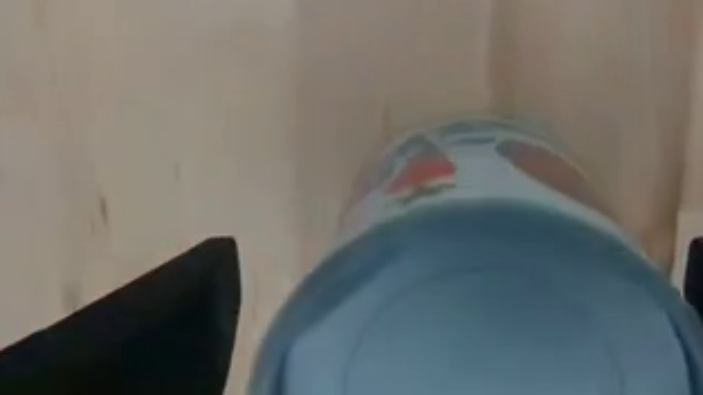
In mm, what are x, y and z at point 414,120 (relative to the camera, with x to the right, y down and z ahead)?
(15, -19, 174)

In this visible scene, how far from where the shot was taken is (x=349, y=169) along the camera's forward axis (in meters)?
0.179

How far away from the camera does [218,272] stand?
0.097 meters

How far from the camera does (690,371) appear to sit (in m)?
0.094

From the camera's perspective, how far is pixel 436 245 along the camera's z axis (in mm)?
95

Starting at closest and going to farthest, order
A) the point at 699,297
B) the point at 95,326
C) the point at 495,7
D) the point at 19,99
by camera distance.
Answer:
the point at 95,326, the point at 699,297, the point at 495,7, the point at 19,99

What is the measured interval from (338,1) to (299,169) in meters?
0.042

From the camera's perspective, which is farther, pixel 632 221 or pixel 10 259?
pixel 10 259

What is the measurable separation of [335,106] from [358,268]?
0.287ft

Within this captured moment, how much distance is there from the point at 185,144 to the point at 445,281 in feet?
0.348

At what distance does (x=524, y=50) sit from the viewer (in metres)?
0.166

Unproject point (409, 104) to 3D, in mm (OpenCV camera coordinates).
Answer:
(14, -22, 173)

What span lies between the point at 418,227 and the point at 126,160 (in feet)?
0.376

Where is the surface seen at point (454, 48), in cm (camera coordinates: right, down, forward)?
(2.4, -3.5, 16.8)

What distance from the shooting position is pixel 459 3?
0.165 m

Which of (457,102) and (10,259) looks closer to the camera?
(457,102)

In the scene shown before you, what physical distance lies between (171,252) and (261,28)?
0.205ft

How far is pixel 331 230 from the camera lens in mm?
185

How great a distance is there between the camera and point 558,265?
0.307 ft

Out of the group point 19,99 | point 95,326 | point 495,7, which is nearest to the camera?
point 95,326

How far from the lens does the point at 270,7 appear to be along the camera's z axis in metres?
0.172
